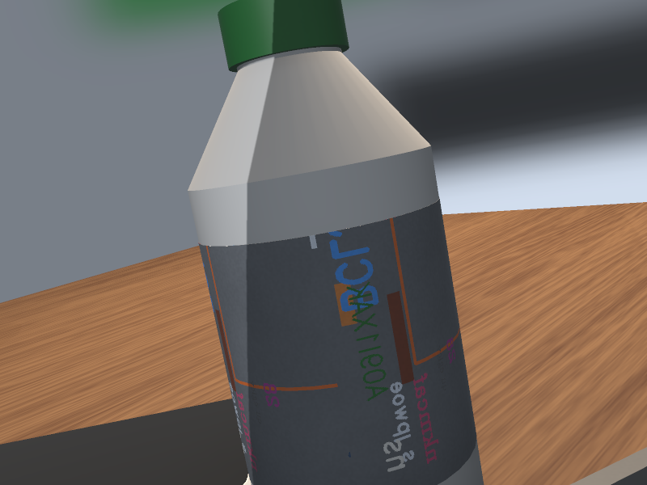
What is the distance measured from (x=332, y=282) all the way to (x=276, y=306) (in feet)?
0.044

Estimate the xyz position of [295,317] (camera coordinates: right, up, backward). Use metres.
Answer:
(-0.006, -0.016, -0.136)

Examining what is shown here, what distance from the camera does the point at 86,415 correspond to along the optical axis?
0.275 m

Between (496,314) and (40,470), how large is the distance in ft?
0.677

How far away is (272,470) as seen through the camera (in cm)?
14.9

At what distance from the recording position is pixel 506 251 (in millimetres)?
440

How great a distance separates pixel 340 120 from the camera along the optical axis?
13.7 cm

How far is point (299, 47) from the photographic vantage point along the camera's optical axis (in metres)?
0.142

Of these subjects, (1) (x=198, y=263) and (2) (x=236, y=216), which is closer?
(2) (x=236, y=216)

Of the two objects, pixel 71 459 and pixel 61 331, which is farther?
pixel 61 331

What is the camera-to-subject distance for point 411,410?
141 millimetres

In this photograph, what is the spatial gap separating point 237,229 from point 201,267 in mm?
493

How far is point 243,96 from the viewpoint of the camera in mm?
145

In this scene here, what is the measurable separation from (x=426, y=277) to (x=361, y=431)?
3.7cm

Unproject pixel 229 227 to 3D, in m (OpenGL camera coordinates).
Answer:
(-0.020, 0.003, -0.139)

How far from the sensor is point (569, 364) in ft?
0.773
